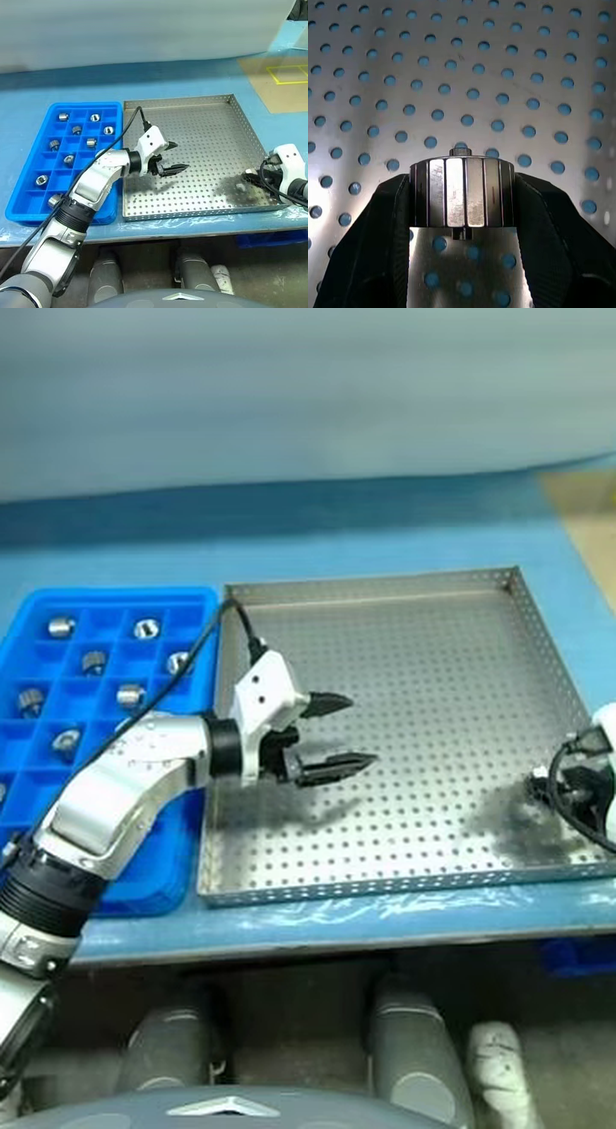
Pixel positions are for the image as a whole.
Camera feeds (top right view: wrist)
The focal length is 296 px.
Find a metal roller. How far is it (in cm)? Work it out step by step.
Position in the image: (463, 192)
Edges: (411, 192), (511, 194)
Size in the image = √((511 − 411)² + (194 − 192)²) = 100 px
Real size ≈ 3.2 cm
Distance from the camera = focal length × real size / size in the image = 296 × 3.2 / 100 = 9.5 cm
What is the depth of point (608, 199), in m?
0.14
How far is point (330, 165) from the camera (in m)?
0.15
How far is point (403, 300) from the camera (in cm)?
7.1
